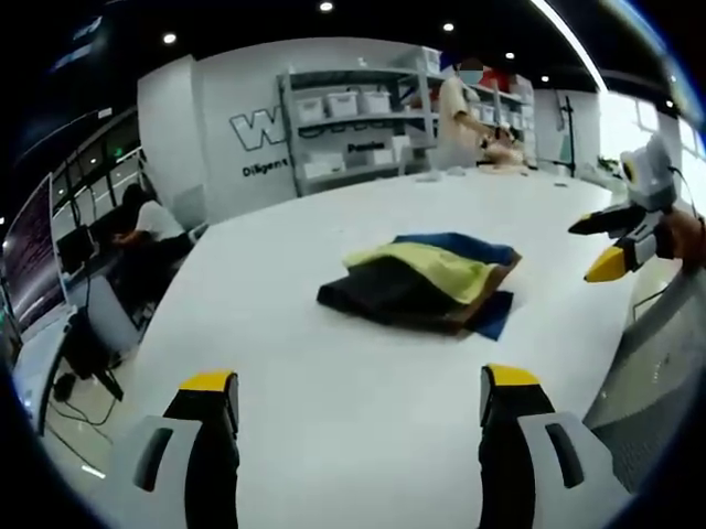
Which is closer: the spot at <523, 327>, the white table @ <331, 408>? -> the white table @ <331, 408>
Report the depth value at the spot at <532, 181>. A rough figure will do. -> 955 millimetres
Looking at this photo, what's the depth of the spot at <248, 290>? A rough figure will do. -> 398 millimetres
